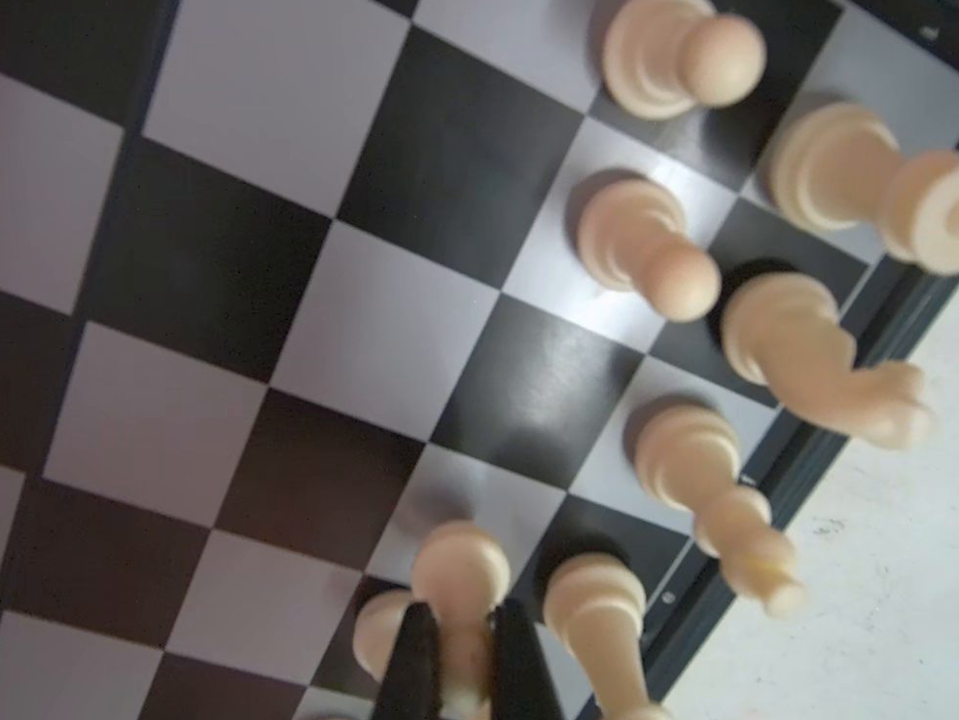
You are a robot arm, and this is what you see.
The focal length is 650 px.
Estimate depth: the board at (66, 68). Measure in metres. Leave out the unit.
0.08

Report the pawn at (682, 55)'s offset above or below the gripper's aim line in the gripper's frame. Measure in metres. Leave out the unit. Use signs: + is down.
-0.08

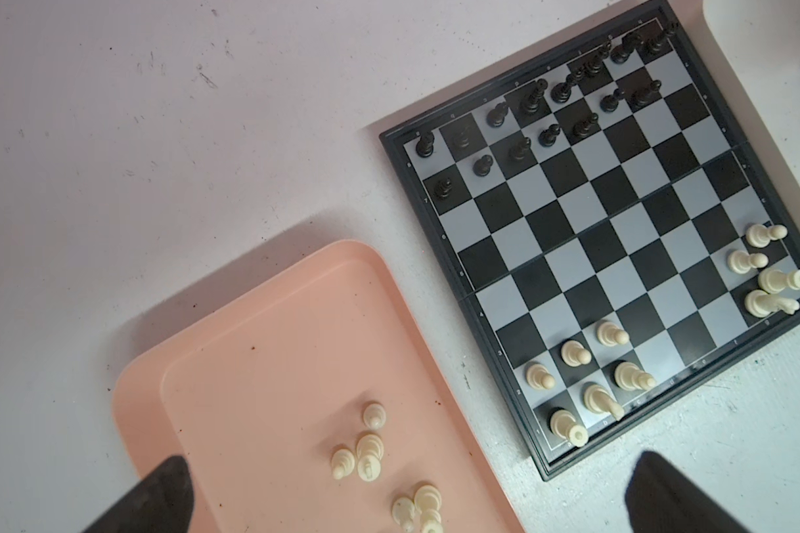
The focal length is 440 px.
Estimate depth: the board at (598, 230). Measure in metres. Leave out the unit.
0.32

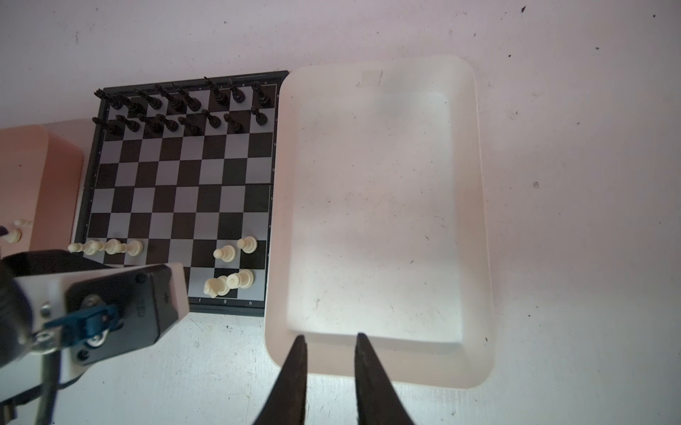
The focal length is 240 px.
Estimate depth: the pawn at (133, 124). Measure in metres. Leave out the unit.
0.29

